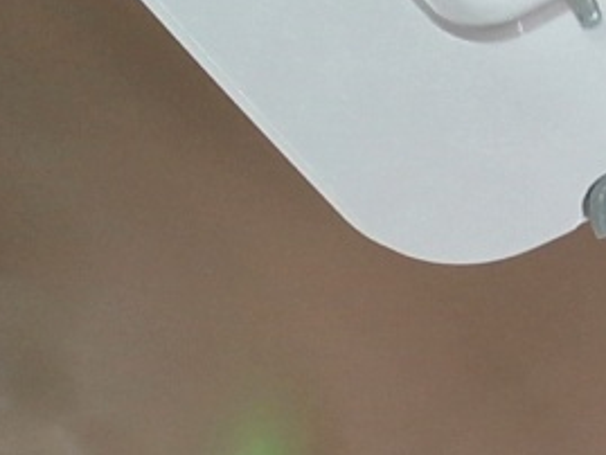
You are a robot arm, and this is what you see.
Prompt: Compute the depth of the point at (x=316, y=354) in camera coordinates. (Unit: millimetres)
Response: It's roughly 652 millimetres from the lens.

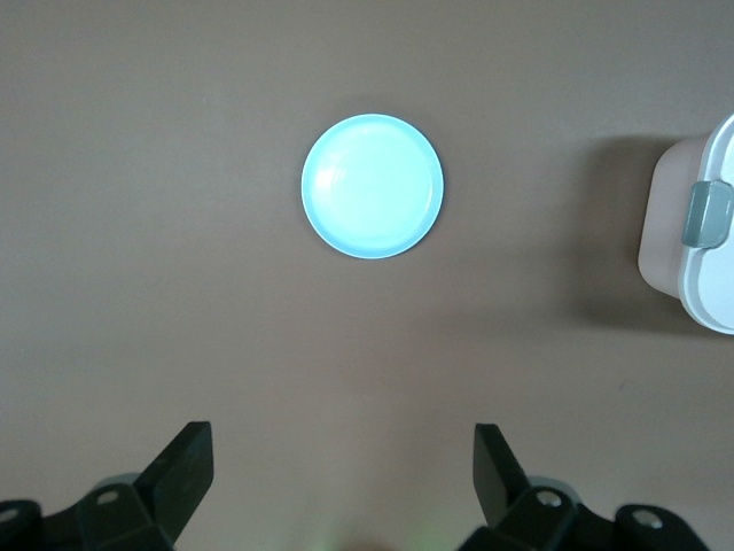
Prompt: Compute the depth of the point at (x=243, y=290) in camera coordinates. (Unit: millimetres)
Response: It's roughly 629 millimetres from the lens.

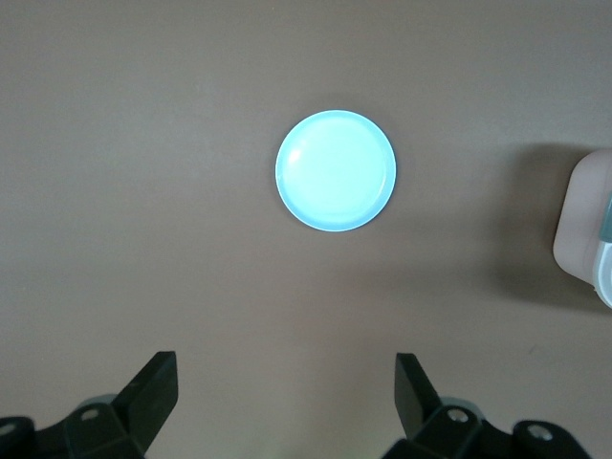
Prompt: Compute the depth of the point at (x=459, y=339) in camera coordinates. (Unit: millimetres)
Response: It's roughly 625 millimetres from the lens.

